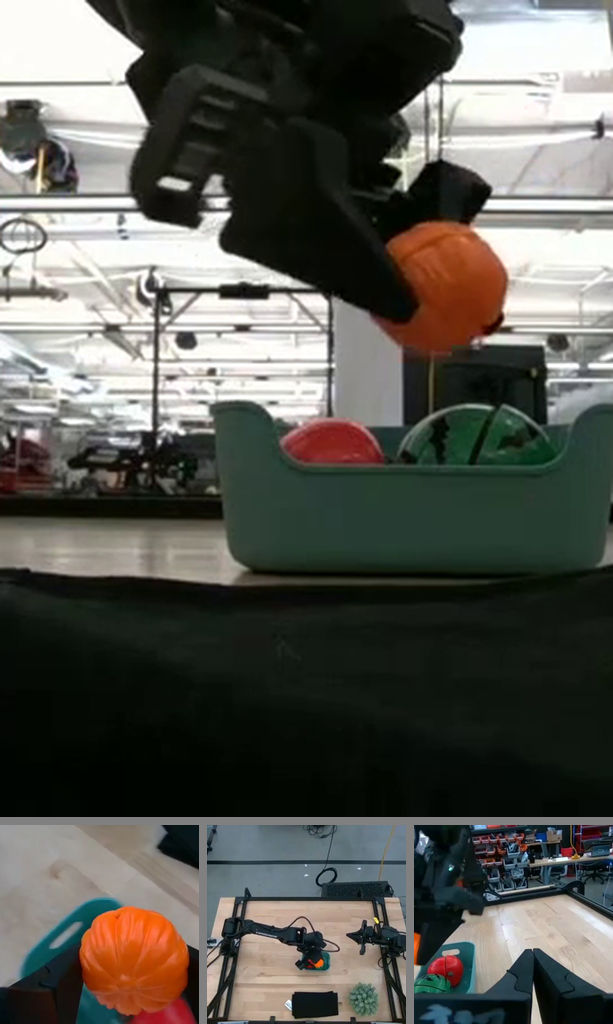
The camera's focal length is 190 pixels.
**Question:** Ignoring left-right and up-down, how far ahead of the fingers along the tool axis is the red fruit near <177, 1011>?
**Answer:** 0.8 centimetres

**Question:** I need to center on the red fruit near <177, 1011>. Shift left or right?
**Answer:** right

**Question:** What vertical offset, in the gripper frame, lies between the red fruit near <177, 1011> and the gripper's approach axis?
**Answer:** 5.3 centimetres down

